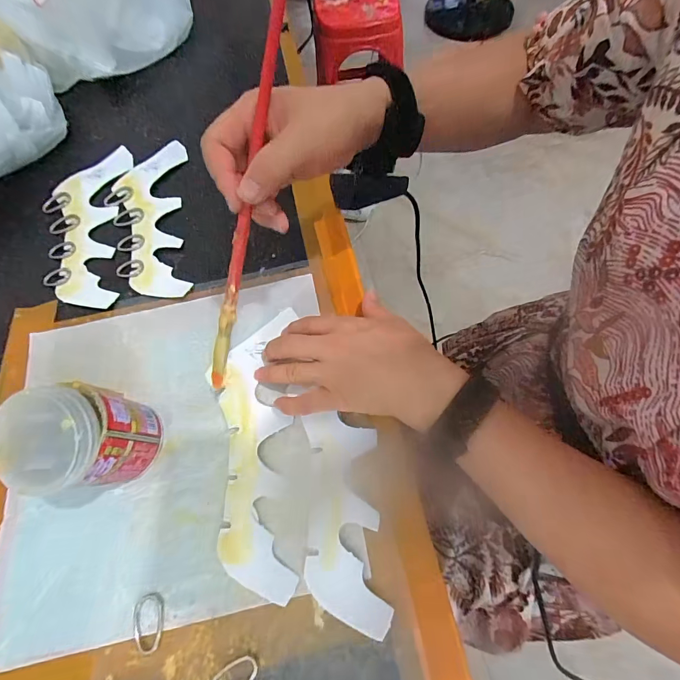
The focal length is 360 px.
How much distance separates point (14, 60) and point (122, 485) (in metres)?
0.516

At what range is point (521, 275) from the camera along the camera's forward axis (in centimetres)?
124.7

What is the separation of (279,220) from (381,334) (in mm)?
107

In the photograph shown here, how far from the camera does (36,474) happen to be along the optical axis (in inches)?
9.18

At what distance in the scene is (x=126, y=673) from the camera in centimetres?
25.2

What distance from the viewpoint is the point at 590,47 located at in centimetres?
23.7

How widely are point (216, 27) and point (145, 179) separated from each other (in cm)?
33.7

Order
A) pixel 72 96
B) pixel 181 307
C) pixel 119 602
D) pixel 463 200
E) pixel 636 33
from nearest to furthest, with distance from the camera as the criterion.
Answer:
pixel 636 33 → pixel 119 602 → pixel 181 307 → pixel 72 96 → pixel 463 200

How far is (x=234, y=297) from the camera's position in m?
0.264

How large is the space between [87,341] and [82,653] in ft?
0.786

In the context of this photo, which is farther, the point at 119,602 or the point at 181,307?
the point at 181,307

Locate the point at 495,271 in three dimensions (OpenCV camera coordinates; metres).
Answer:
(0.555, -0.245, 1.250)

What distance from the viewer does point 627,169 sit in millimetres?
195

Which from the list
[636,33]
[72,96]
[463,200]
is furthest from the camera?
[463,200]

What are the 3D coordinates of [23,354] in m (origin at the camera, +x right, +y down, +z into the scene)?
(-0.297, 0.013, 0.357)

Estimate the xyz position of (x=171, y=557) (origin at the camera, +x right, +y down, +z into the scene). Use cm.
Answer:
(-12.3, 15.9, 27.5)

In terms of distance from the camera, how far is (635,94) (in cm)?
23.5

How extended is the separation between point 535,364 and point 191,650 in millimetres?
359

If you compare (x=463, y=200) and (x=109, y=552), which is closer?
(x=109, y=552)

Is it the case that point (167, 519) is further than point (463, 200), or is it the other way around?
point (463, 200)

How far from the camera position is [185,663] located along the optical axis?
9.91 inches

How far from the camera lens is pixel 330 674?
0.787 feet

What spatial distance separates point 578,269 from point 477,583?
322 millimetres
